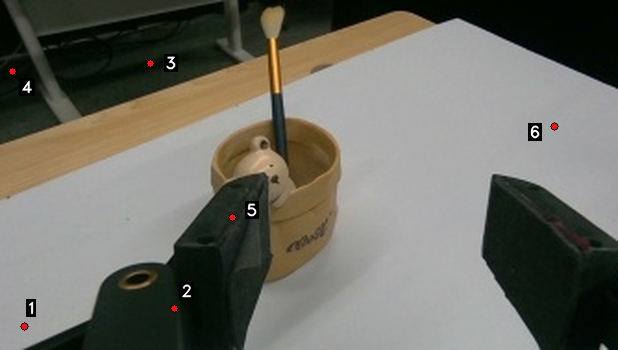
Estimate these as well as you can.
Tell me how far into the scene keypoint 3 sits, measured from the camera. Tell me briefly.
It's 1846 mm away.
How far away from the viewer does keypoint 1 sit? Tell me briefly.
That's 240 mm.
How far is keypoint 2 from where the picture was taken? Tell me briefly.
Around 63 mm.
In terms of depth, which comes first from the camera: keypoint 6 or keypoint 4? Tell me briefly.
The closer one is keypoint 6.
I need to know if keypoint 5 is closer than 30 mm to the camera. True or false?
False.
